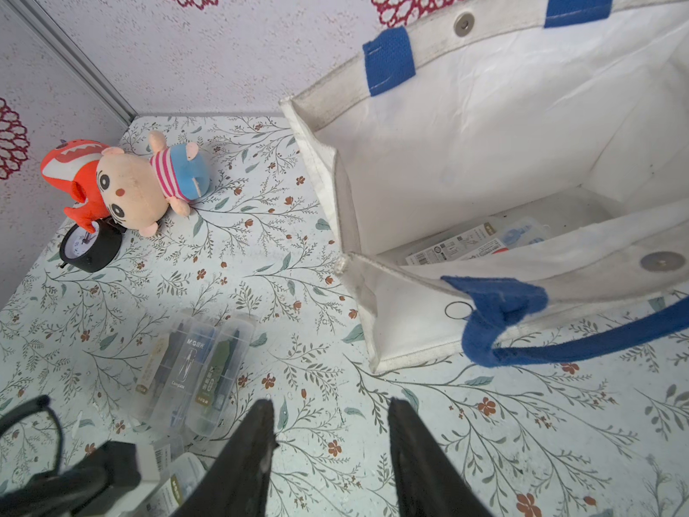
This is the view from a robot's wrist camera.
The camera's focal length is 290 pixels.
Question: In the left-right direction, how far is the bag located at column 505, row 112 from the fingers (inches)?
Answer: 6.4 inches to the right

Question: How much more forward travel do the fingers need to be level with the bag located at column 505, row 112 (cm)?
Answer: 24.1 centimetres

